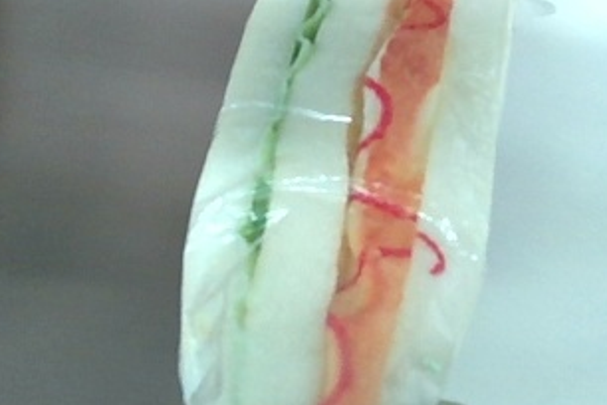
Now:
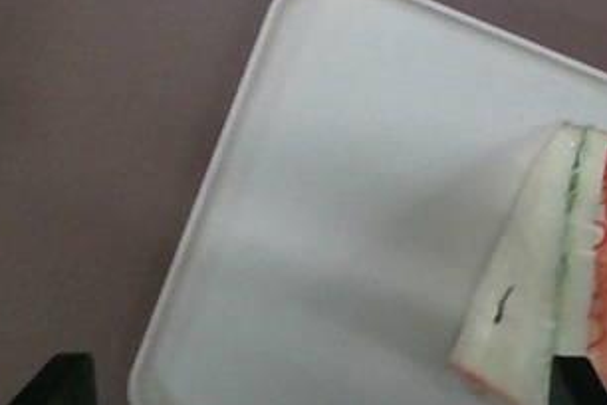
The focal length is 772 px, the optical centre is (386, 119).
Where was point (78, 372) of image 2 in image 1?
on the gripper
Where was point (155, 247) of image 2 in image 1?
hidden
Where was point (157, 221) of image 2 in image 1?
hidden
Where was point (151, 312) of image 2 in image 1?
hidden
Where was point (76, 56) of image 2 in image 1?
[194, 28]
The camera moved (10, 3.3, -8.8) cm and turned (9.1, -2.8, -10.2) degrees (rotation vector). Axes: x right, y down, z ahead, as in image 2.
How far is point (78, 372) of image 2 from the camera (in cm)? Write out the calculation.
Match in image 1: it moves with the camera, so can't triangulate
Depth ≈ 14.2 cm
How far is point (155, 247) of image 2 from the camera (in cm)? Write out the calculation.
Match in image 1: hidden, so can't triangulate
Depth ≈ 39.7 cm
